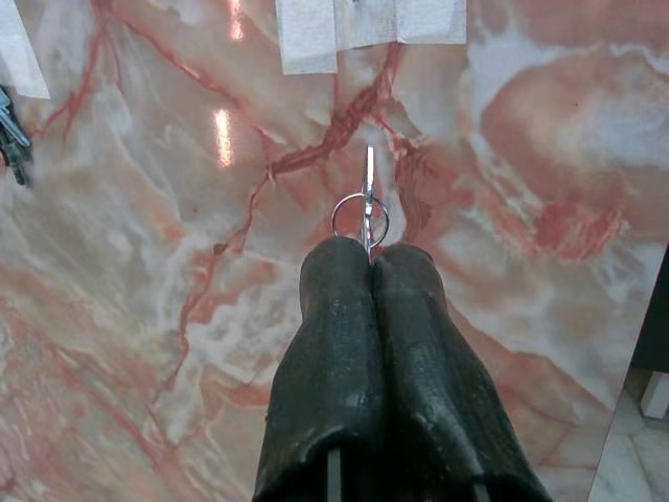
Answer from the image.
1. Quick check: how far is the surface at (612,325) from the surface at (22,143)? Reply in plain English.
The surface at (22,143) lies at a distance from the surface at (612,325) of about 17.2 in.
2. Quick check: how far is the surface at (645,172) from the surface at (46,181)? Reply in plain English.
The surface at (46,181) lies at a distance from the surface at (645,172) of about 16.4 in.
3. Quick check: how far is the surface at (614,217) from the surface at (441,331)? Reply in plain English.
The surface at (441,331) lies at a distance from the surface at (614,217) of about 7.6 in.
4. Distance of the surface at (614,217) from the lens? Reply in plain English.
The image puts the surface at (614,217) at a depth of 8.3 in.
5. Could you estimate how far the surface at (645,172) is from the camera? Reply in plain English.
The surface at (645,172) appears at a camera distance of 7.8 in.
